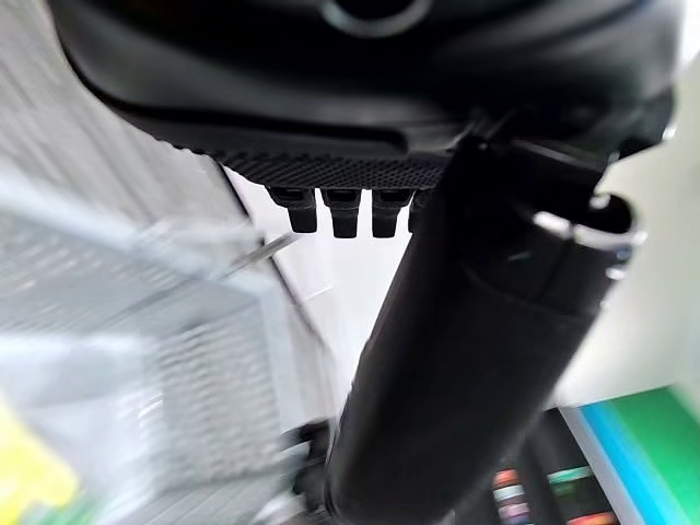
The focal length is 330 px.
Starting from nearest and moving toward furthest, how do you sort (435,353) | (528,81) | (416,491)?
1. (528,81)
2. (435,353)
3. (416,491)

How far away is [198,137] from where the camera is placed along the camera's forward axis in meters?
0.060

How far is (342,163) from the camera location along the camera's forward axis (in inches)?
2.83

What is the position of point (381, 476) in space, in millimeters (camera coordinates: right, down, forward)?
(4, 57, 95)

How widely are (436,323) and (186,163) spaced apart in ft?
5.186

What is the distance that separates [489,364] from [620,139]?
4.4cm

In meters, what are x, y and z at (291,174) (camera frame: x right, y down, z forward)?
(-0.019, -0.025, 0.080)

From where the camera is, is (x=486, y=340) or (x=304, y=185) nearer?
(x=486, y=340)

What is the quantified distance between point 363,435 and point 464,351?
0.044m

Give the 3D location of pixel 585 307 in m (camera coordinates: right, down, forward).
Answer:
(0.035, 0.005, 0.055)

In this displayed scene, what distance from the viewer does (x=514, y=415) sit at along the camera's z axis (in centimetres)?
7.0

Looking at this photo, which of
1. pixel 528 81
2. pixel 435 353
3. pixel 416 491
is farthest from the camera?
pixel 416 491

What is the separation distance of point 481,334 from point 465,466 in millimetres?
41

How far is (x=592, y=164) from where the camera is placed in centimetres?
5.1

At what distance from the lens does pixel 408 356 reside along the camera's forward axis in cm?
7.1

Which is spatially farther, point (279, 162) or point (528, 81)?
point (279, 162)

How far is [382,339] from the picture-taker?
7.7cm

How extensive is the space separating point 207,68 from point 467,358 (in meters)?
0.065

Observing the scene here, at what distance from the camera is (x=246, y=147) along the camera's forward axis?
0.065 meters

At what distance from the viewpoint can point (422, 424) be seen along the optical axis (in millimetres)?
81

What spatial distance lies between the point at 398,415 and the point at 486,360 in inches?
1.16

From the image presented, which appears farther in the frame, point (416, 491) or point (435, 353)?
point (416, 491)

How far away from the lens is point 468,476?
8.3 centimetres
